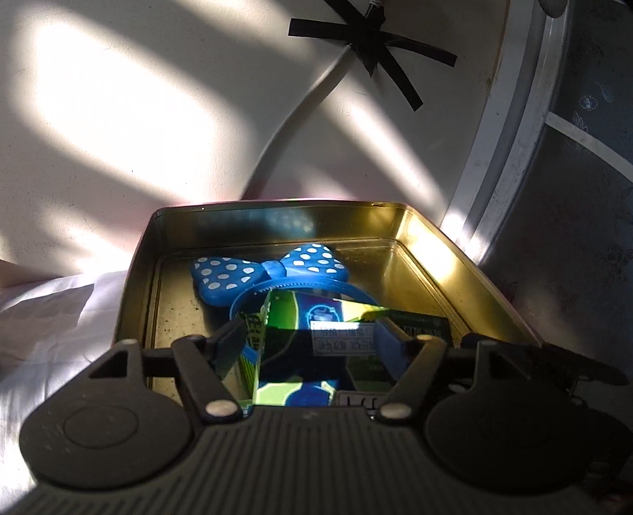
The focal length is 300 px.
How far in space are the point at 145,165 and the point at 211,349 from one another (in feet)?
0.725

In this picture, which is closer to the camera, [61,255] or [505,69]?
[61,255]

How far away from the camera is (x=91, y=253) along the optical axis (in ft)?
0.874

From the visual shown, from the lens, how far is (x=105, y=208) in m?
0.247

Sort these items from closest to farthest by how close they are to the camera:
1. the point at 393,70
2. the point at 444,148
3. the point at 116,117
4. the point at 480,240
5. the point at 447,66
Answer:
the point at 116,117 → the point at 393,70 → the point at 447,66 → the point at 444,148 → the point at 480,240

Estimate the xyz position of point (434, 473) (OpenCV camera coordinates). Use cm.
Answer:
(2.3, 4.0, 4.0)

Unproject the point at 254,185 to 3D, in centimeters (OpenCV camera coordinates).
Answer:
(-5.8, -7.5, 31.0)

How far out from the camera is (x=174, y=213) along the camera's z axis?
0.278 meters

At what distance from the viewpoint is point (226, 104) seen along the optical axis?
0.792ft

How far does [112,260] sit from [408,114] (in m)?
0.399

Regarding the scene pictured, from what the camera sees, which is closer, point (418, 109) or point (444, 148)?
point (418, 109)

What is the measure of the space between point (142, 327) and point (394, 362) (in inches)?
7.61

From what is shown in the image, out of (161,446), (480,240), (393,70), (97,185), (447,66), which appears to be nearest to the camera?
(161,446)

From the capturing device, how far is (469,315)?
269 mm

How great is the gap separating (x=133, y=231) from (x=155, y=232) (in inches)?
1.37

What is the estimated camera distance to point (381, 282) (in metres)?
0.333

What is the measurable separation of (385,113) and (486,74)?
211mm

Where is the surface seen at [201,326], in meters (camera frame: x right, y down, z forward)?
(-0.094, 0.063, 0.244)

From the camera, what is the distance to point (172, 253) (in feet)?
0.997

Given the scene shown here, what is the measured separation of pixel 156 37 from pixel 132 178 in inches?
5.38

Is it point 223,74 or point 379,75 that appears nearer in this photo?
point 223,74

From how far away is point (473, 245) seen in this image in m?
0.493

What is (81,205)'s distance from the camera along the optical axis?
9.10 inches
